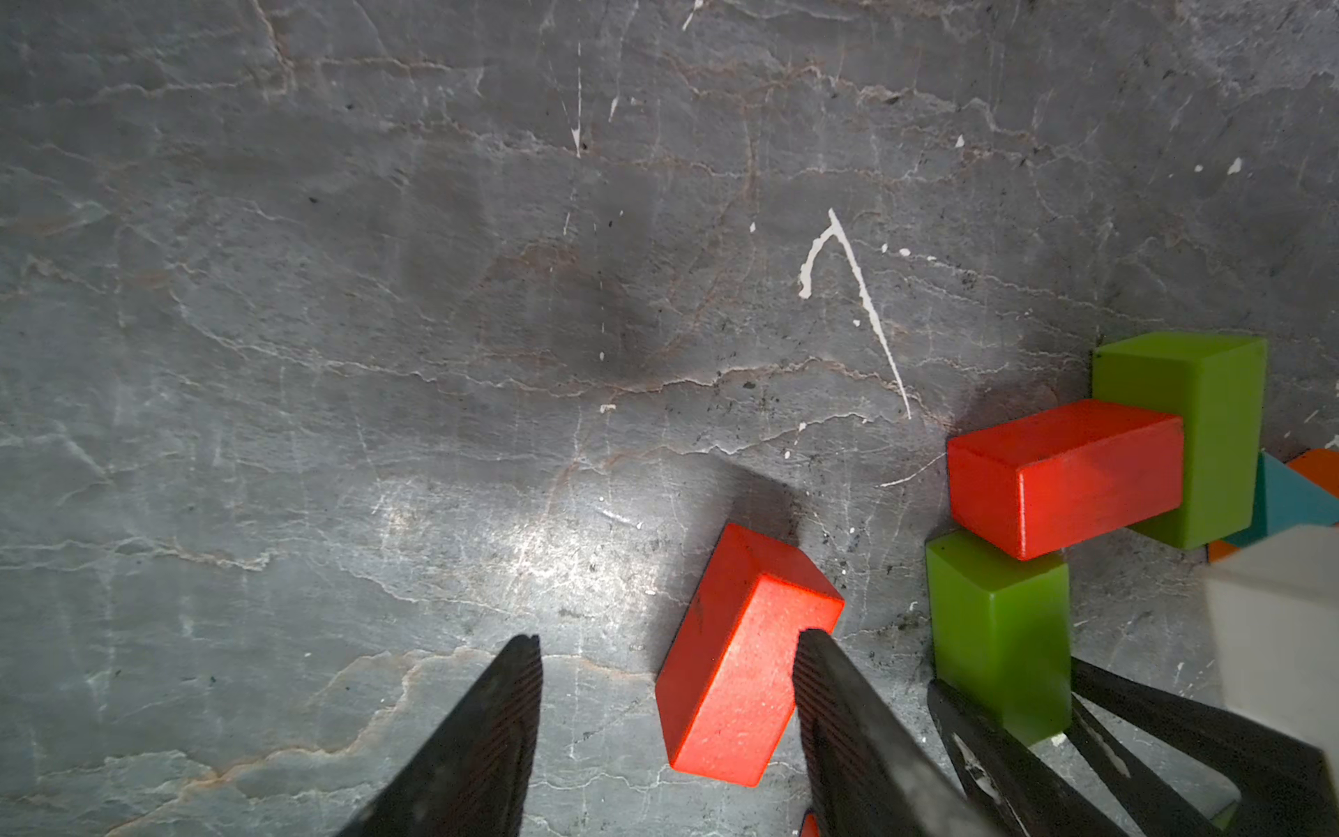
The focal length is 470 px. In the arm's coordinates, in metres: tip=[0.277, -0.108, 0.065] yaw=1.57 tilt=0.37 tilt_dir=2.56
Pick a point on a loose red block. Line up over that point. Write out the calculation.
Loose red block: at (740, 653)
Spot straight below the gripper: (632, 545)
Gap right in the image ≈ 0.025 m
Gap up in the image ≈ -0.018 m
Image right, in the arm's axes = (cos(yaw), sin(yaw)) = (cos(1.57), sin(1.57)) = (0.001, 1.000)
Image up, in the arm's axes = (-sin(yaw), cos(yaw)) = (-1.000, 0.001)
Move = gap right · image right + gap up · image up = 0.025 · (0.001, 1.000) + (-0.018) · (-1.000, 0.001) = (0.018, 0.025) m
New position = tip + move = (0.277, -0.108) + (0.018, 0.025) = (0.295, -0.083) m
Distance to move = √(0.018² + 0.025²) = 0.031 m
Lined up before moving (within 0.02 m)? 0.031 ≥ 0.02, so no
